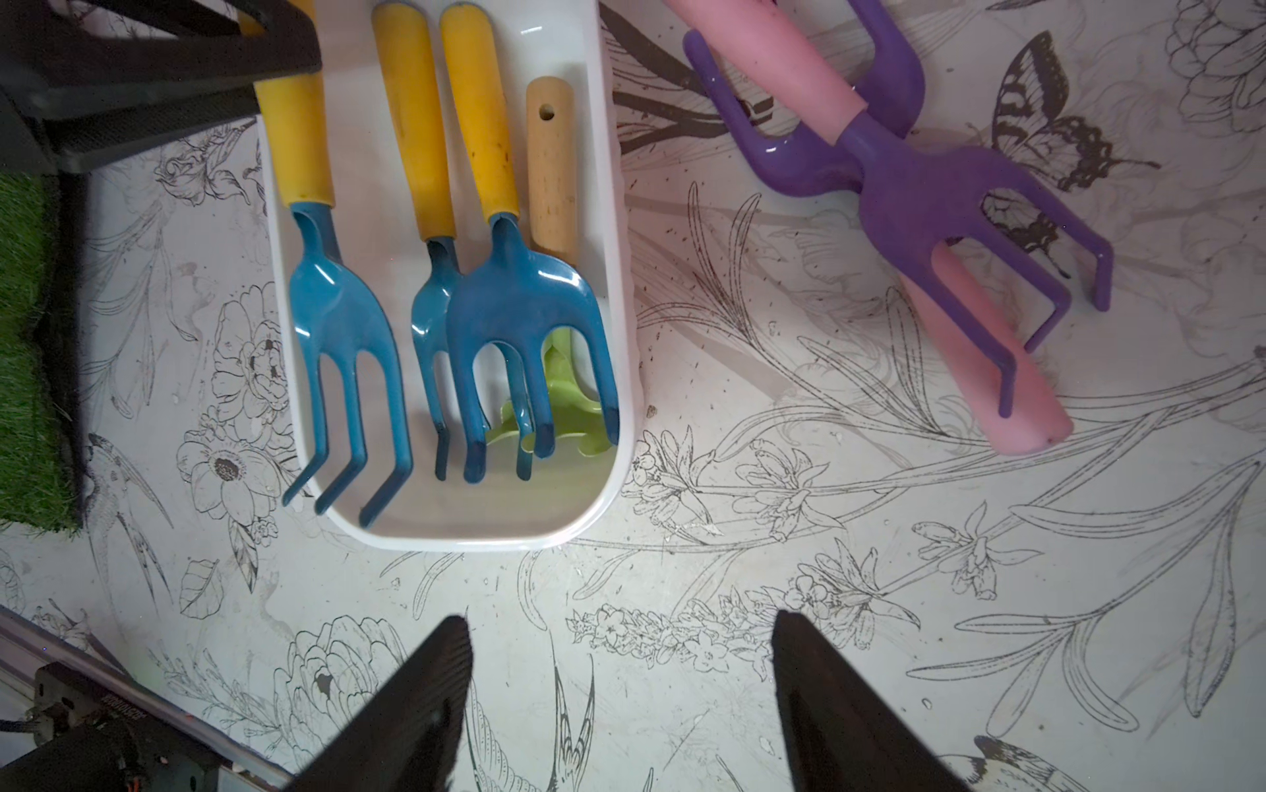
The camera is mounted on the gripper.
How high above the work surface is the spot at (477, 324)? 0.039 metres
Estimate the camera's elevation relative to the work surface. 0.221 metres
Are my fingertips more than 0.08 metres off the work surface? Yes
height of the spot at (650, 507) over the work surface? 0.000 metres
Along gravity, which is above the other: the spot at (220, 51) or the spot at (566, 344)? The spot at (220, 51)
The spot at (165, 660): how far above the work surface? 0.000 metres
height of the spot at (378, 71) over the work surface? 0.034 metres
